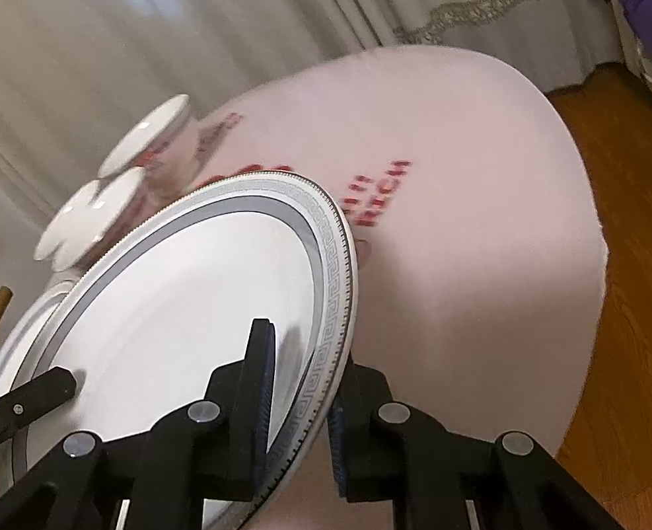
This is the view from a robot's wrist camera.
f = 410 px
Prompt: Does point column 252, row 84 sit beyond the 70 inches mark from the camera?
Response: no

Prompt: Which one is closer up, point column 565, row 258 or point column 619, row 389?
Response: point column 565, row 258

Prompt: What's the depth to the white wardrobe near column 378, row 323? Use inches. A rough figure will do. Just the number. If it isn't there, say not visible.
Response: not visible

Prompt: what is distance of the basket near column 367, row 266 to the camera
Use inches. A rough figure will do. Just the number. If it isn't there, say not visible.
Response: not visible

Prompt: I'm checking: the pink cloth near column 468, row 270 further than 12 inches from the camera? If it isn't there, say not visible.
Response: no

